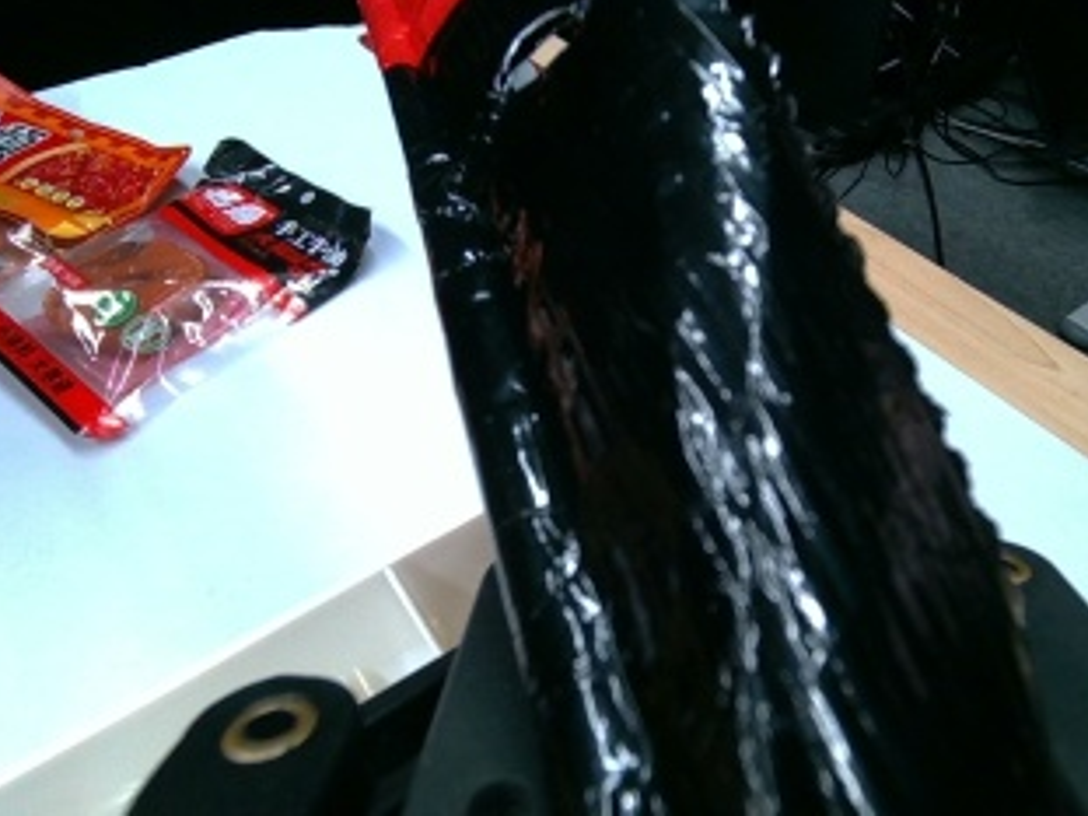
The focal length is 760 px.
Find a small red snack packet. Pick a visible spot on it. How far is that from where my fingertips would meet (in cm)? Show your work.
Where the fingertips would meet: at (716, 440), depth: about 11.2 cm
Small red snack packet: at (120, 323), depth: about 31.0 cm
Forward = object depth - fingertip depth = 31.0 - 11.2 = 19.8 cm
Right of the fingertips: about -22.9 cm
Down from the fingertips: about -3.6 cm
Distance = sqrt(forward^2 + right^2 + down^2) = sqrt(19.8^2 + (-22.9)^2 + (-3.6)^2) = 30.5 cm
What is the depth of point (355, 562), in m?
0.26
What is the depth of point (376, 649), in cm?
21.5
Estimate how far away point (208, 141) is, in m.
0.43
